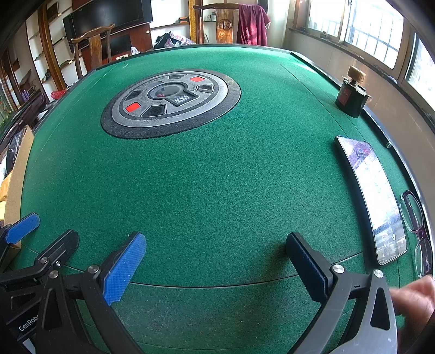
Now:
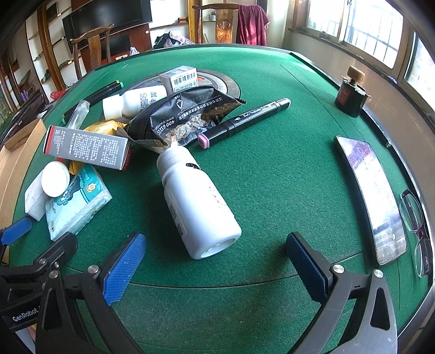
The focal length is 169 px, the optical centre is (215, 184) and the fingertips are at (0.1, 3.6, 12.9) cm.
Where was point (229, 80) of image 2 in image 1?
[230, 80]
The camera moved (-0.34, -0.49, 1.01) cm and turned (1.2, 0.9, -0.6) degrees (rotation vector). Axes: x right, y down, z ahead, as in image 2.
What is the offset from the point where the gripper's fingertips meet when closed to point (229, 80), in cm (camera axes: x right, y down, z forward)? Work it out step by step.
Match in image 1: (230, 80)
Lens distortion: too large to triangulate
Estimated depth ≈ 25.3 cm
Right of the camera ≈ 2.3 cm
Down from the camera ≈ -18.2 cm
From the fingertips = (right, down, depth) − fingertips = (2.3, -18.2, 25.3) − (0.1, 3.6, 12.9) = (2.2, -21.8, 12.4) cm
Is that point where the fingertips would close? no
